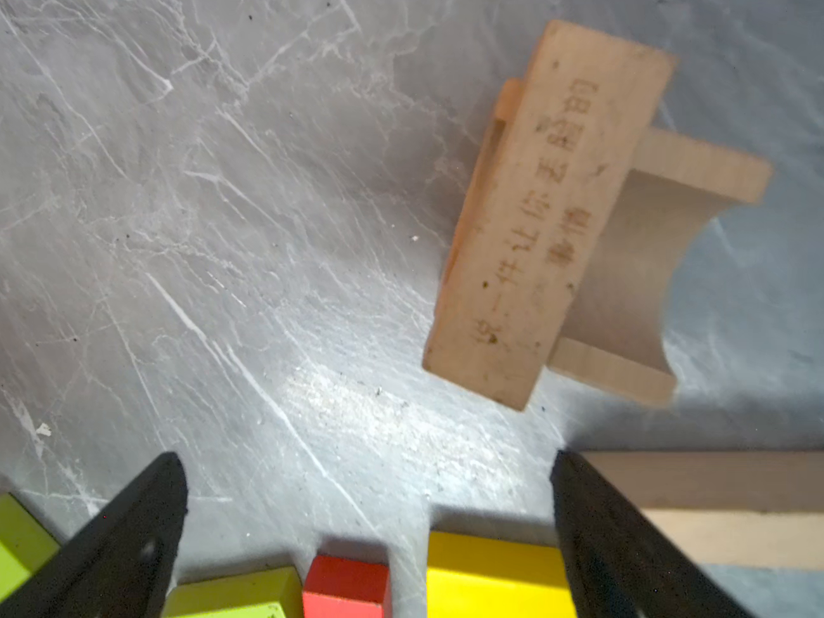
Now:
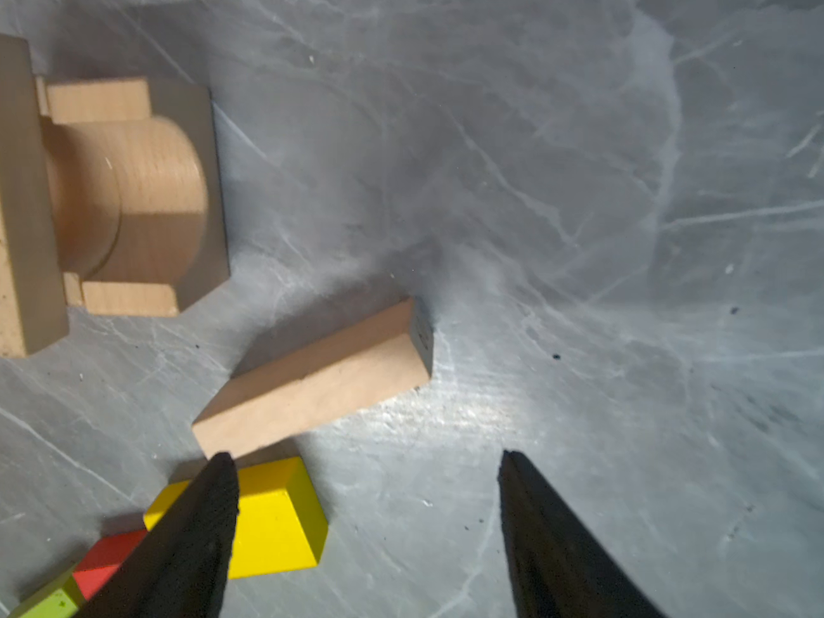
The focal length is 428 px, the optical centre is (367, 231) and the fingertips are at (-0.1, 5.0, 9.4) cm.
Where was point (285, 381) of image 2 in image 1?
[734, 507]
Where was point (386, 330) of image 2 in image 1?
out of view
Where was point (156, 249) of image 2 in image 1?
[611, 317]
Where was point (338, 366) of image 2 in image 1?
[816, 517]
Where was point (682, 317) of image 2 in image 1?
out of view
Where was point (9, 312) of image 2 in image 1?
[535, 362]
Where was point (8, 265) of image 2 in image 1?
[564, 314]
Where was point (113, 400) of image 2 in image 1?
[407, 426]
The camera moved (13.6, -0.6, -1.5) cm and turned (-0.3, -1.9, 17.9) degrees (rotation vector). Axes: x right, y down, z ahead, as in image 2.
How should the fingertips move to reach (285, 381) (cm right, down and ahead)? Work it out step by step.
Same point in image 1: (734, 507)
Lens distortion: small
Corrected for the turn = (734, 507) rotated by (0.3, 1.9, -17.9) degrees = (828, 381)
Disparity in x = 828 - 285 = 543 px
Pixels from centre = 828 - 367 = 461 px
Depth = (focal length * move right - pixels from centre * move ahead) / disparity = (428 * 13.6 - 461 * (-1.5)) / 543 = (5820.8 - (-691.5)) / 543 = 6512.3 / 543 = 12.0 cm
Right of the camera ≈ -2.3 cm
Down from the camera ≈ 4.0 cm
From the fingertips = (right, down, depth) - fingertips = (-2.3, 4.0, 12.0) - (-0.1, 5.0, 9.4) = (-2.2, -1.0, 2.6) cm
Between the fingers? no
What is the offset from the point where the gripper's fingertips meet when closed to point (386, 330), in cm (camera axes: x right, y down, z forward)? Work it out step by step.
Same point in image 1: out of view, so can't triangulate
Estimated depth ≈ 11.9 cm
Right of the camera ≈ 0.5 cm
Down from the camera ≈ 2.6 cm
From the fingertips = (right, down, depth) - fingertips = (0.5, 2.6, 11.9) - (-0.1, 5.0, 9.4) = (0.6, -2.4, 2.5) cm
Between the fingers? no
